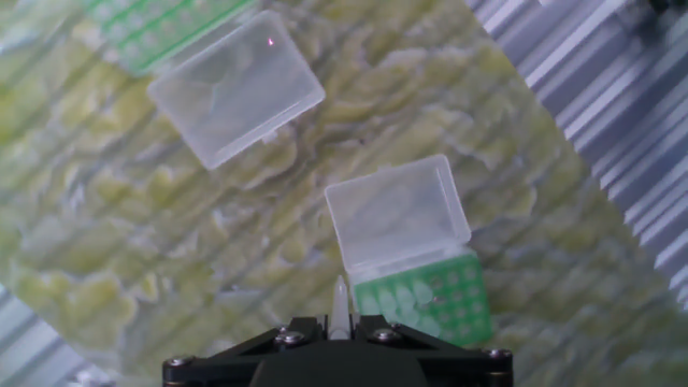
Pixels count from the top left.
Question: Point [215, 195] is how far from the camera?
Answer: 559 mm.

Question: What's the range from the camera to point [562, 122]?
Answer: 590 mm.

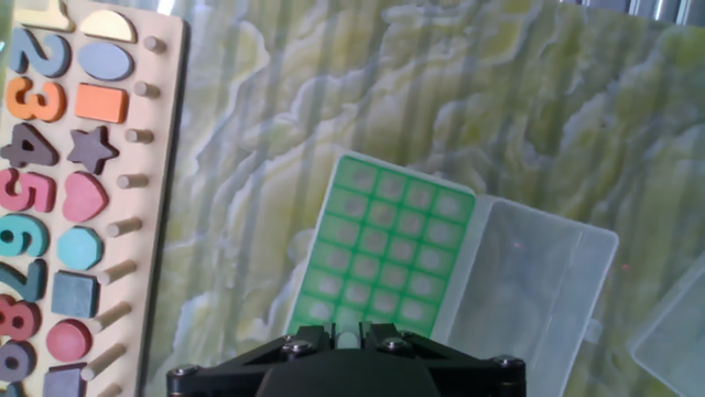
Question: Point [237, 329] is how far from the camera?
Answer: 444 mm.

Question: What's the range from the camera to point [451, 44]?
Answer: 415 mm.

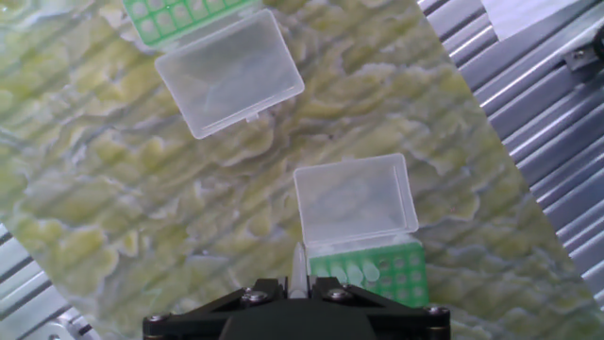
Question: Point [101, 96] is how far from the camera?
Answer: 539 mm.

Question: What's the range from the camera to point [580, 106]?
Answer: 591 mm.

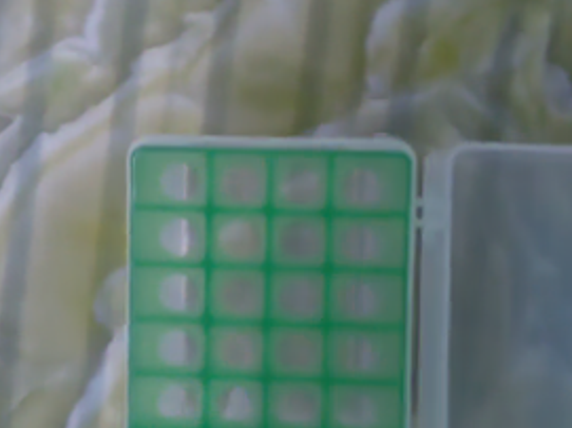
Question: Point [3, 163] is how far from the camera?
Answer: 413 mm.

Question: What's the range from the camera to point [518, 277]?
Answer: 420 mm.

